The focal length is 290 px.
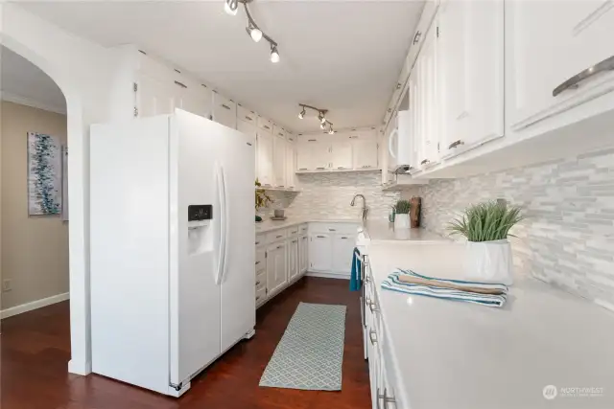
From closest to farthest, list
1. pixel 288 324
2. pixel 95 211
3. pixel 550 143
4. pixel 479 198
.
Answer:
pixel 550 143
pixel 479 198
pixel 95 211
pixel 288 324

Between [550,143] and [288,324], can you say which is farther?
[288,324]

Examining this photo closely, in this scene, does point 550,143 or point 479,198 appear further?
point 479,198

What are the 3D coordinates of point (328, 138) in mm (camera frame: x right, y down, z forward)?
(359, -1099, 4820)

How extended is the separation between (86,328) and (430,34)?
2.84 metres

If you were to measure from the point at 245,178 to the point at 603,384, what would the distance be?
228cm

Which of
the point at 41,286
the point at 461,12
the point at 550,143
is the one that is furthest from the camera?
the point at 41,286

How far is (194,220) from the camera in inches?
75.8

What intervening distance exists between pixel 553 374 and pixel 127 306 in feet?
7.08

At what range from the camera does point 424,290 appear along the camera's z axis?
3.10ft

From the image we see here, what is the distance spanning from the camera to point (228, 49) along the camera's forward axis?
2.22 m

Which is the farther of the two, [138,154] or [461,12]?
[138,154]

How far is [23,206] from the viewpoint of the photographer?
3271 mm

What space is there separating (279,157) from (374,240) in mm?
2795

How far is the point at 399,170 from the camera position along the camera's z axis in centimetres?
250

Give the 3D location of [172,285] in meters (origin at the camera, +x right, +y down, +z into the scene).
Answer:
(-0.83, 0.50, 1.79)

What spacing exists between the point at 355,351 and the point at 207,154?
1.90 m

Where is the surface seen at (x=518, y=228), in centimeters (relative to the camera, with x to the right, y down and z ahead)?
(90, 10, 124)

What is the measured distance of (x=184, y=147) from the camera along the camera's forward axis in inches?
71.7

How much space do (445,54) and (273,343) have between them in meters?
2.39

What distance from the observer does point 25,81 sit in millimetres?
2828

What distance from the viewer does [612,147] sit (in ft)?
2.53

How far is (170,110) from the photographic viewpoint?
2.47 metres
